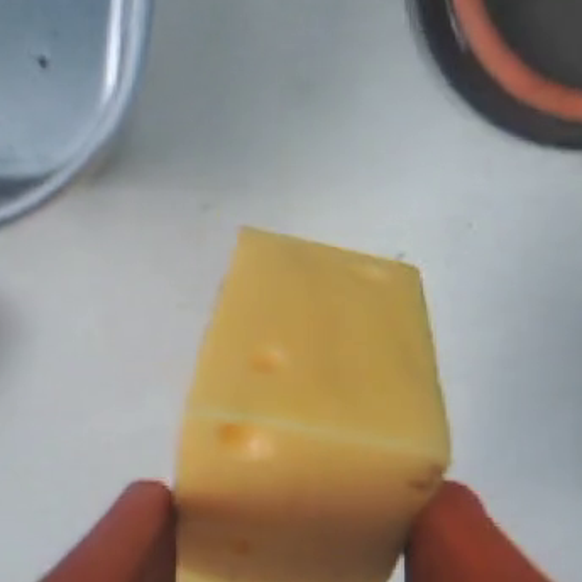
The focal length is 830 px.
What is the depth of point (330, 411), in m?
0.106
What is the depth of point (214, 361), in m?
0.111
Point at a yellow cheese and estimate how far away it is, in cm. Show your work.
Pixel: (313, 440)
Opposite edges: (186, 415), (445, 467)
Size in pixels = sqrt((445 - 186)^2 + (467 - 415)^2) = 264 px
Physical size ≈ 3.3 cm
Depth = focal length * physical size / size in pixels = 830 * 3.3 / 264 = 10.4 cm
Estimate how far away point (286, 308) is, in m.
0.123
